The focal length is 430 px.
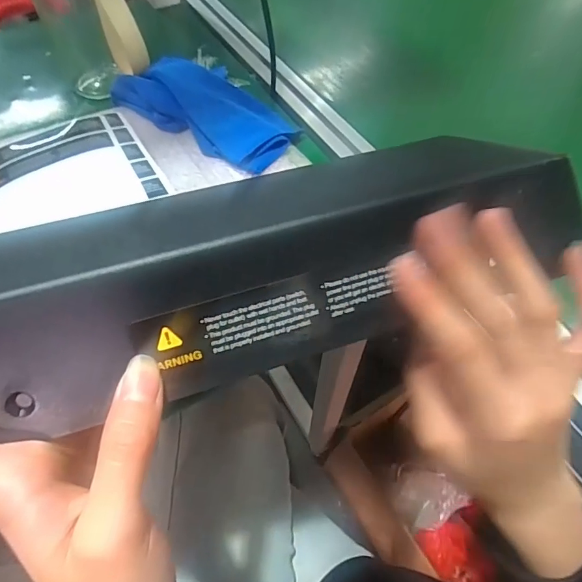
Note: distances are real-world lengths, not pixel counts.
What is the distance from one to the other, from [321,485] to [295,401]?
0.20 m

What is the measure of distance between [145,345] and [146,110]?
0.38 meters

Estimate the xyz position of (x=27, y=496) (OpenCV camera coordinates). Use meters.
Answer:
(-0.082, 0.064, 0.134)

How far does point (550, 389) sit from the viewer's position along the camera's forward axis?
0.595 ft

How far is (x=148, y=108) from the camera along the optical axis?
0.46 metres

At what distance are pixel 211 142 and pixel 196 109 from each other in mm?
44

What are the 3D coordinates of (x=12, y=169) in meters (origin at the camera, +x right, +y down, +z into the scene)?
(-0.249, -0.108, 0.388)

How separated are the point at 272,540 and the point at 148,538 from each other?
29.0 centimetres

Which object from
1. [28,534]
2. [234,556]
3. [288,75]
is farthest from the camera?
[288,75]

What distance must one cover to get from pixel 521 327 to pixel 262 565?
12.69 inches

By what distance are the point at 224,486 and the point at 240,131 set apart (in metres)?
0.34

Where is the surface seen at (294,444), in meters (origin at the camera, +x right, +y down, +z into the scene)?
(0.008, 0.360, 1.021)

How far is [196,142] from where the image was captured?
0.44 m

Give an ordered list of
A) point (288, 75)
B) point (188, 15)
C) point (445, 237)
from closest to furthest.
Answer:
point (445, 237) → point (288, 75) → point (188, 15)

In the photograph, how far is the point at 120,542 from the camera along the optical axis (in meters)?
0.13

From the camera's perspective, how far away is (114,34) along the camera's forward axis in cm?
44.2

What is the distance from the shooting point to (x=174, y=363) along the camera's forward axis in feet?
0.52

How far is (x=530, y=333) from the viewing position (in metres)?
0.18

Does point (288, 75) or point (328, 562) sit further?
point (288, 75)

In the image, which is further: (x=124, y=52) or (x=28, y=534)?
(x=124, y=52)

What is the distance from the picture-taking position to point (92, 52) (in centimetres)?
50.8

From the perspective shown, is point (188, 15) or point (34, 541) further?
point (188, 15)

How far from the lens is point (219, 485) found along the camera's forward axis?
393 mm
